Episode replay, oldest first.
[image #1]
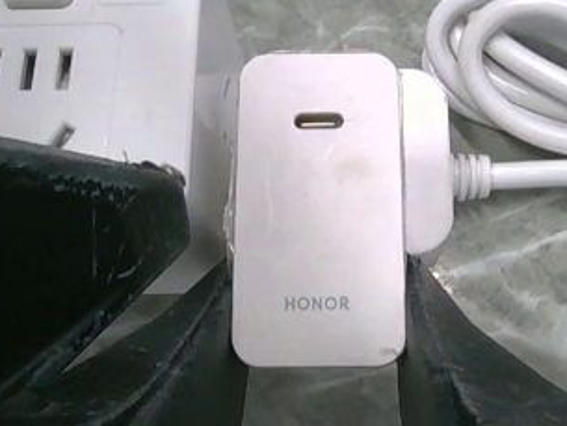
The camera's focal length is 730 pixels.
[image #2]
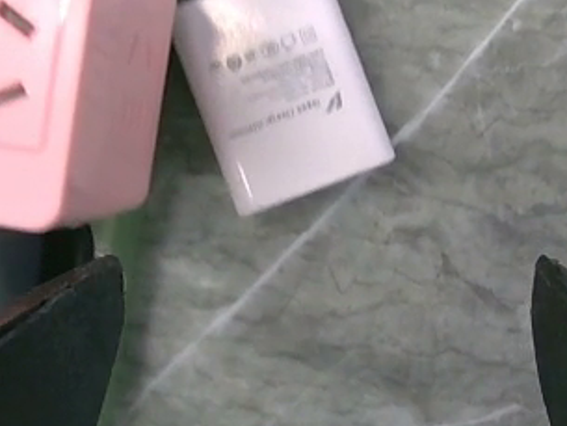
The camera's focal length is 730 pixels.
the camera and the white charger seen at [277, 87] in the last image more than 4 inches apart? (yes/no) yes
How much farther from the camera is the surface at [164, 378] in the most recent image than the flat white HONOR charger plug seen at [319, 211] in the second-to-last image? 4.1 inches
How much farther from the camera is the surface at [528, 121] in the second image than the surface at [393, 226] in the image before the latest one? 3.6 inches
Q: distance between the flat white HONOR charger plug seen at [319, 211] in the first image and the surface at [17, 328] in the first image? about 2.1 inches
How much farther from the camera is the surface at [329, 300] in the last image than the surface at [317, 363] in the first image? 4.1 inches
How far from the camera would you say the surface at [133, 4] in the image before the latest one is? about 5.2 inches
